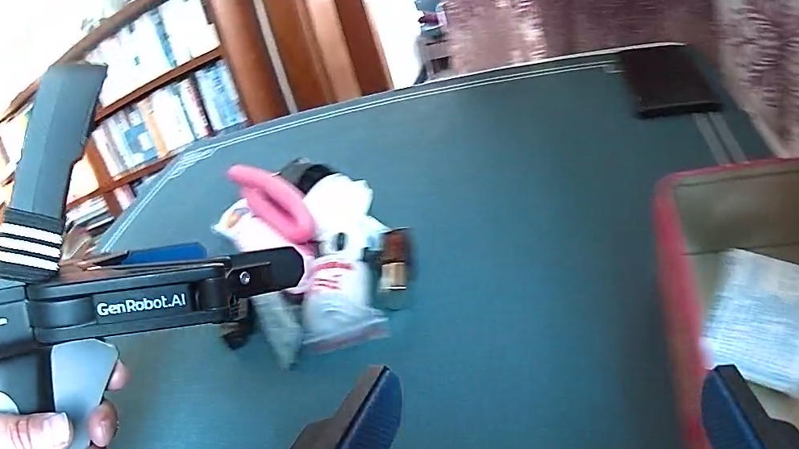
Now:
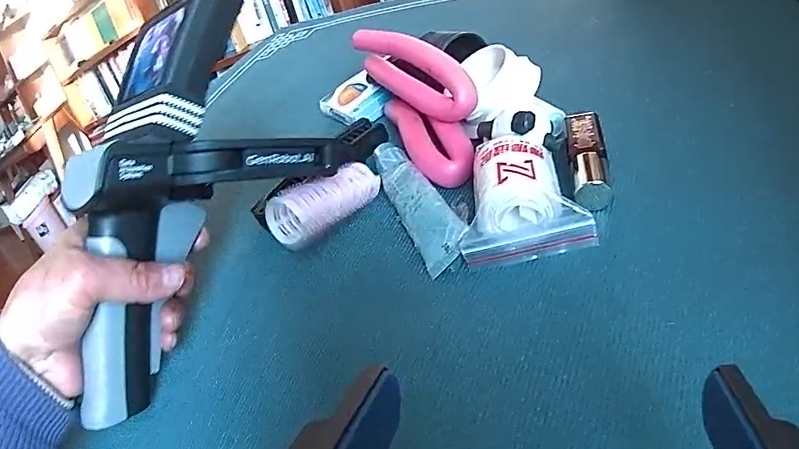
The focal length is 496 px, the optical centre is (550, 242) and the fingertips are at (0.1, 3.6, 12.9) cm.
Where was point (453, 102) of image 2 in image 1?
[297, 228]
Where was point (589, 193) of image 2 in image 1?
[388, 298]
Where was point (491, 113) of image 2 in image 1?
[325, 234]
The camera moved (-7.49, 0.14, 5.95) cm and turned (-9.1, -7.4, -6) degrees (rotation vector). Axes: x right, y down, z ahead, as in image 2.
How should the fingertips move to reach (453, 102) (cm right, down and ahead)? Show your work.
Match in image 1: (297, 228)
Lens distortion: too large to triangulate
Estimated depth ≈ 26.5 cm
Right of the camera ≈ -5.4 cm
Down from the camera ≈ -7.8 cm
From the fingertips = (right, down, depth) − fingertips = (-5.4, -7.8, 26.5) − (0.1, 3.6, 12.9) = (-5.5, -11.4, 13.6) cm
If I closed now, would that point be between the fingertips? no
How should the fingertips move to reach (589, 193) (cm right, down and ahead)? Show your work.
Match in image 1: (388, 298)
Lens distortion: small
Without the rotation = (388, 298) rotated by (9.1, 7.4, 6) degrees = (456, 205)
Parallax in x = 456 − 589 = -133 px
Pixels from centre = 456 − 550 = -94 px
Depth = (focal length × move right − pixels from centre × move ahead) / parallax = (496 × (-7.49) − (-94) × 5.95) / (-133) = (-3715.04 − (-559.3)) / (-133) = -3155.74 / (-133) = 23.7 cm
Right of the camera = (x − centre x) × depth / focal length = (589 − 550) × 23.7 / 496 = 1.9 cm
Down from the camera = (y − centre y) × depth / focal length = (193 − 242) × 23.7 / 496 = -2.3 cm
From the fingertips = (right, down, depth) − fingertips = (1.9, -2.3, 23.7) − (0.1, 3.6, 12.9) = (1.8, -5.9, 10.8) cm
If I closed now, would that point be between the fingertips? no
